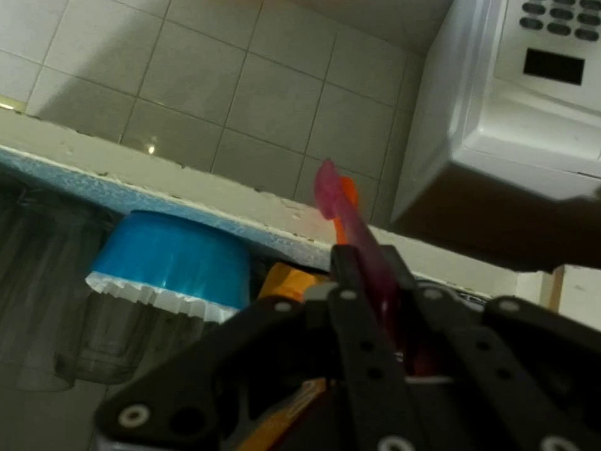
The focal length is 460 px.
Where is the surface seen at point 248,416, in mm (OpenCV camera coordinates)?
(-12, 44, 106)

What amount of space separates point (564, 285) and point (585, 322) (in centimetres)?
2.2

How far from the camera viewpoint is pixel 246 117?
1.895 feet

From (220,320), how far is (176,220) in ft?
0.349

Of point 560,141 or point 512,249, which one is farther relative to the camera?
point 512,249

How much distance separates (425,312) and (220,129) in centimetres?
48.7

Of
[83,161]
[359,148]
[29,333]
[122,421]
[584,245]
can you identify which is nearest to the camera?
[122,421]

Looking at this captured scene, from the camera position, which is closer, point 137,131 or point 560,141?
point 560,141

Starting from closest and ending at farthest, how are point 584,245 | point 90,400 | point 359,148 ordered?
point 584,245 < point 90,400 < point 359,148

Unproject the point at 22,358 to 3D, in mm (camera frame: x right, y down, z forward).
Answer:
(-203, 97, 326)

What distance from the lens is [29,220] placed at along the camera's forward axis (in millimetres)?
334

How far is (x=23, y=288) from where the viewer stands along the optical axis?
33.7 cm

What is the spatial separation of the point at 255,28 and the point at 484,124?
1.280 ft

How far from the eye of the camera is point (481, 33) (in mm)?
353

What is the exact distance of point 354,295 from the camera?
12.7cm

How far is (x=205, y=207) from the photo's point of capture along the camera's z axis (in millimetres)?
261

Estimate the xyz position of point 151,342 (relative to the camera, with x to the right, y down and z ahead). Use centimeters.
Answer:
(-16.1, 12.6, 48.5)

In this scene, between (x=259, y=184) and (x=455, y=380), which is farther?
(x=259, y=184)

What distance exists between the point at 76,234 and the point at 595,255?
493 mm

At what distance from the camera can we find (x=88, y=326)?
1.191ft

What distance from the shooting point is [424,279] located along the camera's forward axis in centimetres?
30.4

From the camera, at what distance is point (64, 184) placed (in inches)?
11.52

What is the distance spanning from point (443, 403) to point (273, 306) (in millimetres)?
46
